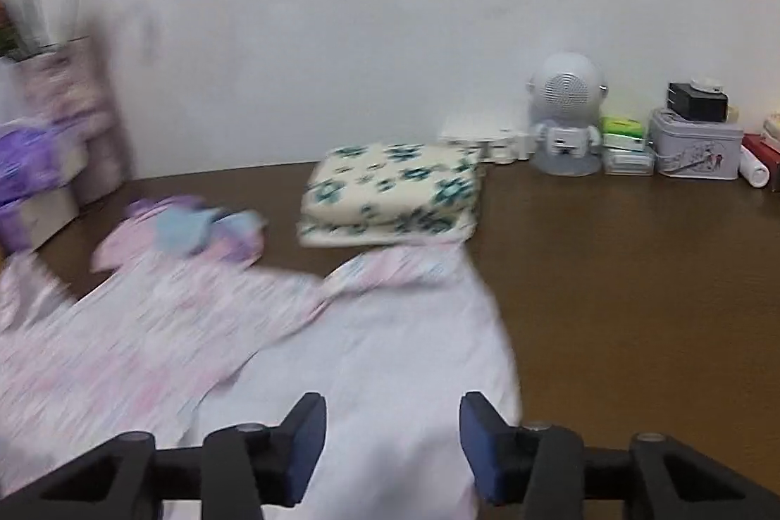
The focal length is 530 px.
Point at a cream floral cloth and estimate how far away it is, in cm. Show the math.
Pixel: (399, 189)
Endpoints: (306, 190), (478, 190)
Apparent size = 478 - 306 = 172 px
True size ~ 15.7 cm
Distance = focal length * true size / apparent size = 530 * 15.7 / 172 = 48.4 cm
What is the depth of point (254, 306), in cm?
40.2
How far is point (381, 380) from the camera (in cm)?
31.1
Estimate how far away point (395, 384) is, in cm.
30.5
